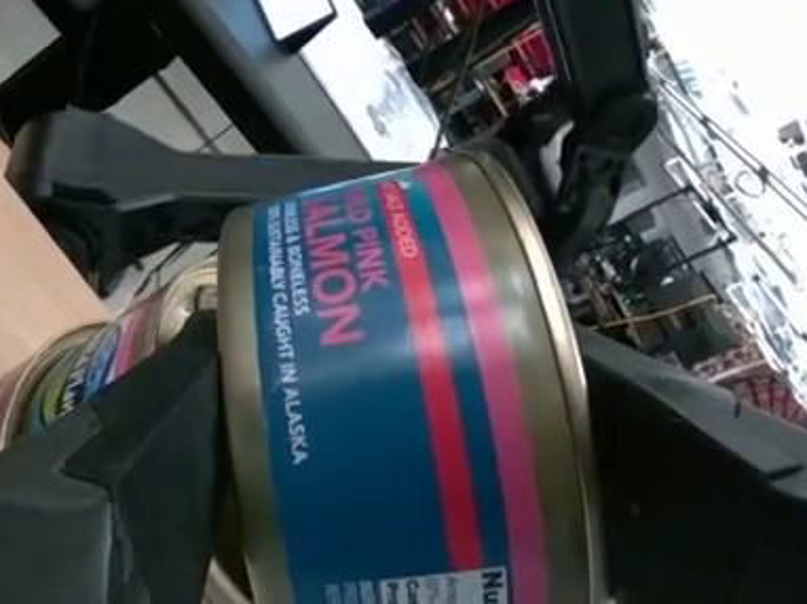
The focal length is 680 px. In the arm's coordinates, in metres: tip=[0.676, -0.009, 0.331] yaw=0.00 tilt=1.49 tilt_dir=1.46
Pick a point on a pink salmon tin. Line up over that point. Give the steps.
Pink salmon tin: pixel (393, 383)
Spot straight below the gripper: (392, 345)
Error right in the image ≈ -0.004 m
Error up in the image ≈ -0.014 m
Image right, in the arm's axes = (cos(yaw), sin(yaw)) = (cos(0.00), sin(0.00)) = (1.000, 0.000)
Image up, in the arm's axes = (-sin(yaw), cos(yaw)) = (0.000, 1.000)
Move = error right × image right + error up × image up = -0.004 × (1.000, 0.000) + (-0.014) × (0.000, 1.000) = (-0.004, -0.014) m
New position = tip + move = (0.676, -0.009) + (-0.004, -0.014) = (0.672, -0.023) m
Length of the move = √((-0.004)² + (-0.014)²) = 0.015 m
Lined up to begin with (within 0.02 m)? 0.015 < 0.02, so yes
